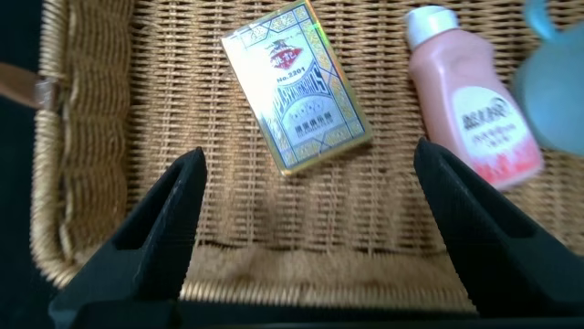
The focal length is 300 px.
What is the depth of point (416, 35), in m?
0.178
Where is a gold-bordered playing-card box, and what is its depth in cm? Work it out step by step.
Location: (298, 91)
Opposite edges: (263, 17), (328, 156)
Apparent span = sqrt((328 - 263)^2 + (156 - 17)^2) = 153 px
True span: about 9.9 cm
Distance from the camera = focal length * true span / apparent span = 300 * 9.9 / 153 = 19.4 cm
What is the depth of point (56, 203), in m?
0.143
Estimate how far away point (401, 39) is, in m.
0.199
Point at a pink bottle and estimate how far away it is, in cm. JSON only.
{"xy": [473, 117], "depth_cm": 16.5}
